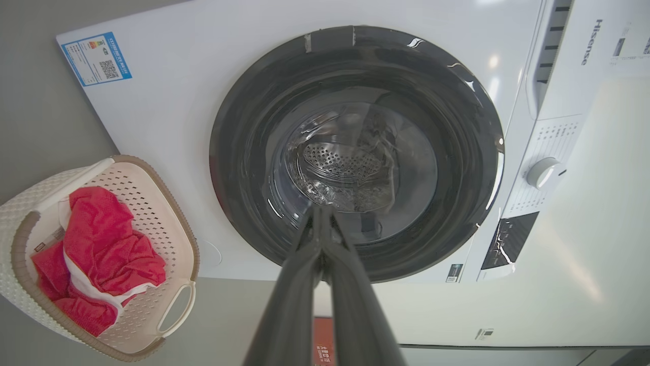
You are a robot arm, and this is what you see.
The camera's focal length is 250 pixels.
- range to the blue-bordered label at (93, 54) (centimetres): 40.9
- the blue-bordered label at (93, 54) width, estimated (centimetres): 7.4
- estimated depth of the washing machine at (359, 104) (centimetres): 43.0
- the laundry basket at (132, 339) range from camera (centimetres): 42.4
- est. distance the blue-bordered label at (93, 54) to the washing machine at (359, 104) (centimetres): 46.8
